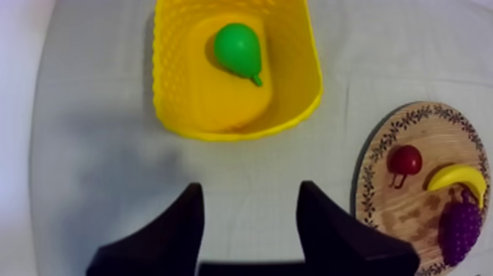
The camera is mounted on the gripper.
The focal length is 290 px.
Query: Find the pear. Give the pixel, then the depth in centimeters. It may not be in the frame, in which case answer unknown.
Result: column 238, row 48, 37 cm
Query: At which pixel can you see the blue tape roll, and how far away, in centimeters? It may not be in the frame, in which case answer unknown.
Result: unknown
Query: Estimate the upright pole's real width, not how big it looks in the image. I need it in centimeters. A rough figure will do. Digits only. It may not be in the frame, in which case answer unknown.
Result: unknown
Query: Does this frame include the board? True or false?
Result: True
Query: Please report the distance between the lens and the basket at column 312, row 69. I need it in centimeters. A rough figure will do. Digits only. It may not be in the frame, in which case answer unknown.
Result: 33
